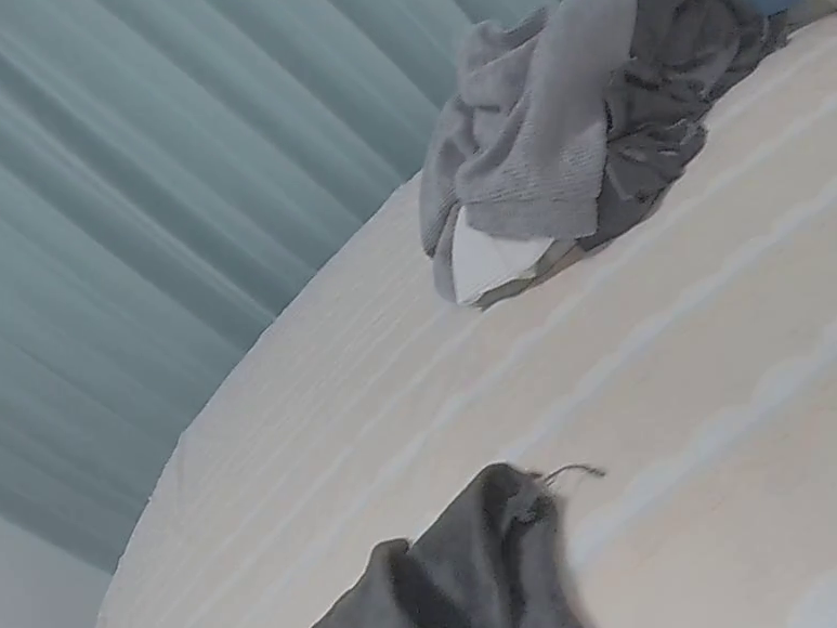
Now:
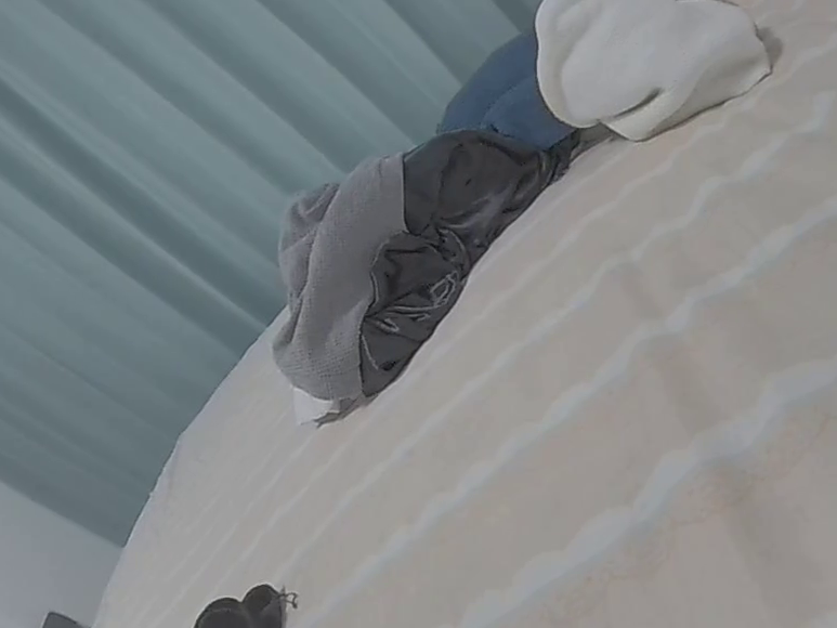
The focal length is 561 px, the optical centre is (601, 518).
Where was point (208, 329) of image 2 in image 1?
[219, 329]
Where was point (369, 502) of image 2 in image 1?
[720, 314]
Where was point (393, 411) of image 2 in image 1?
[680, 235]
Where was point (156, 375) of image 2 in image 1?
[154, 375]
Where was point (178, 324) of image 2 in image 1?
[180, 317]
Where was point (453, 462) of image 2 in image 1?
out of view
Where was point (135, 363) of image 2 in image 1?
[131, 362]
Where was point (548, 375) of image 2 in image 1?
out of view
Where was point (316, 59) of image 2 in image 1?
[348, 25]
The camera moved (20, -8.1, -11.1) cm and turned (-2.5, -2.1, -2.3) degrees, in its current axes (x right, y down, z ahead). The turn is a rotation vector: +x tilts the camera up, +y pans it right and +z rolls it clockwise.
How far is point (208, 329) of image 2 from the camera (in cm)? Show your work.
Match in image 1: (219, 329)
Lens distortion: too large to triangulate
Estimated depth ≈ 158.6 cm
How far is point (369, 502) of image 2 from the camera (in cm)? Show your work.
Match in image 1: (720, 314)
Lens distortion: too large to triangulate
Estimated depth ≈ 32.4 cm
